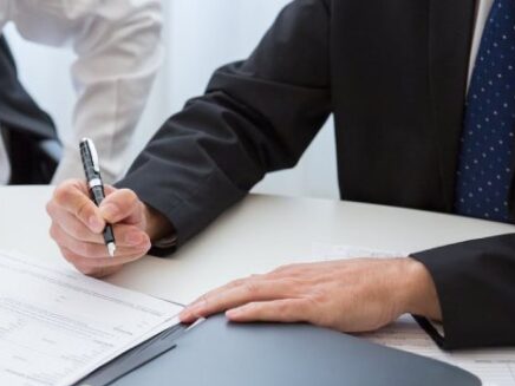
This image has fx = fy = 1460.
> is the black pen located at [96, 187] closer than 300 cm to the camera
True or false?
true
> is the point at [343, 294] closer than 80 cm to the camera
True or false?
false
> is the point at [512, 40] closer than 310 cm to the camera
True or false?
true
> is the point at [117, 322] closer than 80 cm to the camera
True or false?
false
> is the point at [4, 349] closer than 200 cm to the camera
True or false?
true
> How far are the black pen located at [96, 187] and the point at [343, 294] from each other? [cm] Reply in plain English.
The distance from the black pen located at [96, 187] to the point at [343, 294] is 27.0 cm.
